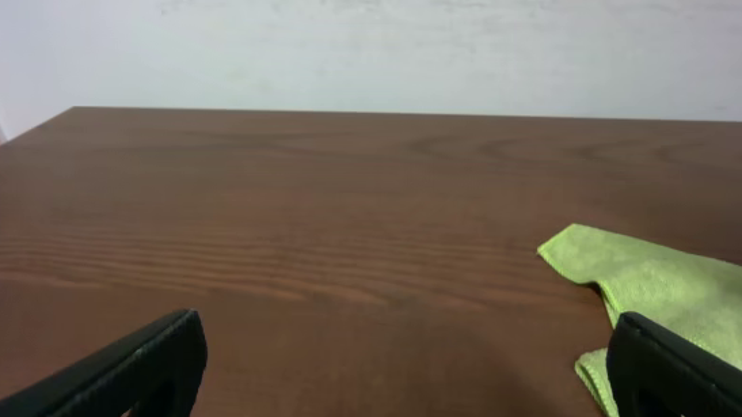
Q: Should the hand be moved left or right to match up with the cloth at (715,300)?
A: Right.
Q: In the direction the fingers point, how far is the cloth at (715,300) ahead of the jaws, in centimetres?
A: Around 17.7 cm.
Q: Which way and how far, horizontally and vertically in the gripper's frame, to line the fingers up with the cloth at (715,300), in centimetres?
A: Right 22.9 cm; down 14.9 cm.
